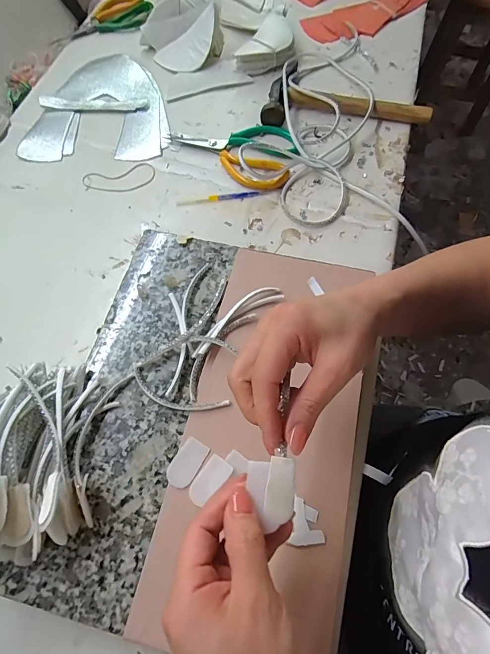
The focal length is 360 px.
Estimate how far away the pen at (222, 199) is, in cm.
48.4
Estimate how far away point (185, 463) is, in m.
0.33
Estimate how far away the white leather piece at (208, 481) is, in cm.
32.2
